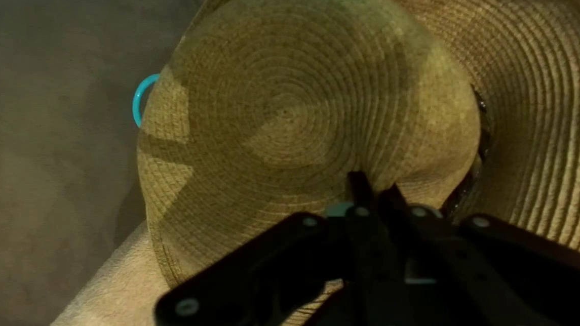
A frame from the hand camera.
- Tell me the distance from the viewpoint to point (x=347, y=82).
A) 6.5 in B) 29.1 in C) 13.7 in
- A)
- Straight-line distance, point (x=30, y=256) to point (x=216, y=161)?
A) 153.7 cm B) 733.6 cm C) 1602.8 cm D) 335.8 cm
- A)
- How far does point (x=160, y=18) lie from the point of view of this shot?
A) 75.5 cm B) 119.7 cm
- B)
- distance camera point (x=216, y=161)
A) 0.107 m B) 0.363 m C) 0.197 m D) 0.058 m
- C)
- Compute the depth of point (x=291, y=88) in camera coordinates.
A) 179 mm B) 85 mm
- A)
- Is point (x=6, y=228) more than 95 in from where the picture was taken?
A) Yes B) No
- B)
